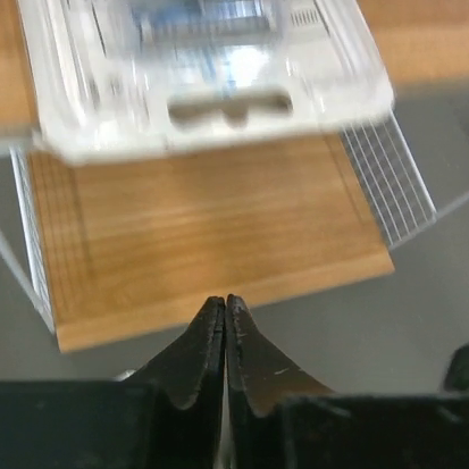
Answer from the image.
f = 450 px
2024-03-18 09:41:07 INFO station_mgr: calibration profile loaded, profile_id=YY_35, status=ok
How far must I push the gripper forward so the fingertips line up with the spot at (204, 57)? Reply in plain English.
Moving straight along its axis, the tool tip reaches the level of the spot at (204, 57) after 1.6 inches.

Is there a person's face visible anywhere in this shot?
No, there is no face in view.

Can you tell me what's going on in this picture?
A dark gripper points toward a wooden shelf with white wire racks at its sides, and a white plastic case or tray with clear and blue items sits above it over a grey floor.

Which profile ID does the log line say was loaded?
YY_35

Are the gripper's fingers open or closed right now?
The gripper looks closed, with its two dark fingertips together.

